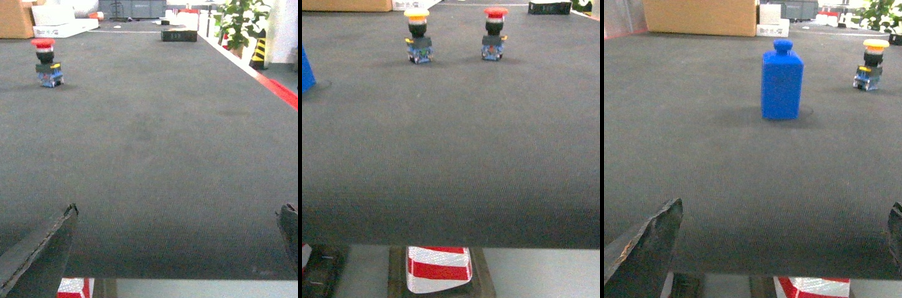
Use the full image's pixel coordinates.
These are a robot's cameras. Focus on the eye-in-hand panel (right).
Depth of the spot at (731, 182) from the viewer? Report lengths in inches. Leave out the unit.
8.6
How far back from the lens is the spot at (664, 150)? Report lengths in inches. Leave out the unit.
10.2
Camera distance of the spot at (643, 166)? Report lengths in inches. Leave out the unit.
9.3
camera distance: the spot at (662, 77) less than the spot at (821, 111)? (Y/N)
N.
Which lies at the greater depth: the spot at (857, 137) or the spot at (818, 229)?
spot at (857, 137)
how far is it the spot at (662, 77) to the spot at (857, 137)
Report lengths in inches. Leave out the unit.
15.2
